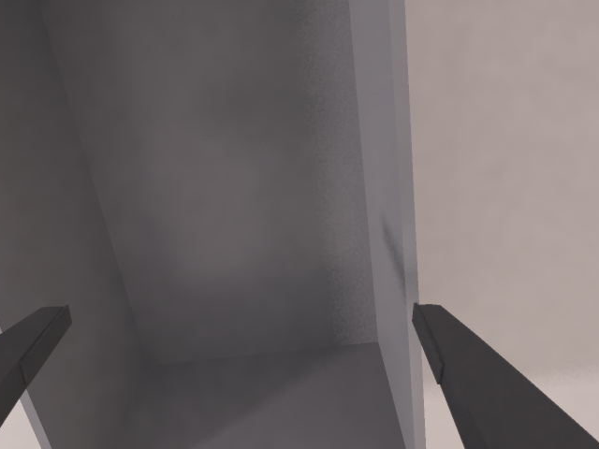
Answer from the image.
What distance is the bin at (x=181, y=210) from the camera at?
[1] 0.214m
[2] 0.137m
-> 1
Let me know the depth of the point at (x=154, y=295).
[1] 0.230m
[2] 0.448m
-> 1
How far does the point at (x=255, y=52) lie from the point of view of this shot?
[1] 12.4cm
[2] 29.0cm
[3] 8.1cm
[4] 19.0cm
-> 4
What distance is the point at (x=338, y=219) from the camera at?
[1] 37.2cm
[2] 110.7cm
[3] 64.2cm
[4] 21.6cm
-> 4
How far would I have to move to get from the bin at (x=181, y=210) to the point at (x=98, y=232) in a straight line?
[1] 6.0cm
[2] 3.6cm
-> 2
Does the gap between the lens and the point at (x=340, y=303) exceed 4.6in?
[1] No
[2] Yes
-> 2
